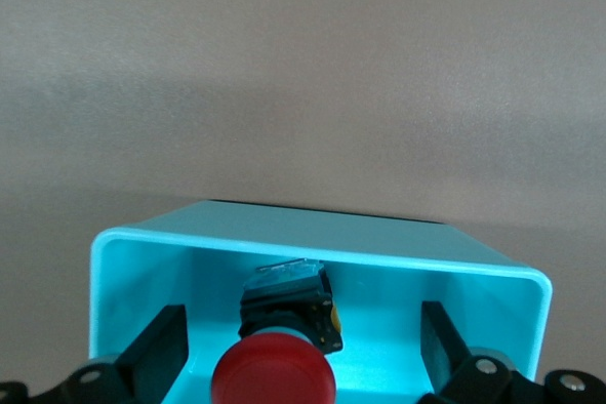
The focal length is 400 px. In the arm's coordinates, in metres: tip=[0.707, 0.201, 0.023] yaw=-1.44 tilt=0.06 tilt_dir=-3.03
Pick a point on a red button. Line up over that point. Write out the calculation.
Red button: pixel (276, 363)
Spot straight below the gripper: (306, 312)
Gap right in the picture ≈ -0.005 m
Gap up in the picture ≈ 0.012 m (measured parallel to the ground, though from here the point appears below the landing spot)
Picture right, in the arm's axes = (cos(yaw), sin(yaw)) = (cos(-1.44), sin(-1.44)) = (0.130, -0.991)
Picture up, in the arm's axes = (-sin(yaw), cos(yaw)) = (0.991, 0.130)
Move = gap right × picture right + gap up × picture up = -0.005 × (0.130, -0.991) + 0.012 × (0.991, 0.130) = (0.011, 0.007) m
Goal = tip + move = (0.707, 0.201) + (0.011, 0.007) = (0.718, 0.208) m
Distance to move = √(0.011² + 0.007²) = 0.013 m
Lined up already (within 0.02 m)? 0.013 < 0.02, so yes
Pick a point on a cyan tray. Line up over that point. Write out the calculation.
Cyan tray: pixel (134, 250)
Spot straight below the gripper: (306, 312)
Gap right in the picture ≈ -0.057 m
Gap up in the picture ≈ 0.036 m
Picture right, in the arm's axes = (cos(yaw), sin(yaw)) = (cos(-1.44), sin(-1.44)) = (0.130, -0.991)
Picture up, in the arm's axes = (-sin(yaw), cos(yaw)) = (0.991, 0.130)
Move = gap right × picture right + gap up × picture up = -0.057 × (0.130, -0.991) + 0.036 × (0.991, 0.130) = (0.028, 0.061) m
Goal = tip + move = (0.707, 0.201) + (0.028, 0.061) = (0.735, 0.262) m
Distance to move = √(0.028² + 0.061²) = 0.067 m
Lined up already (within 0.02 m)? 0.067 ≥ 0.02, so no
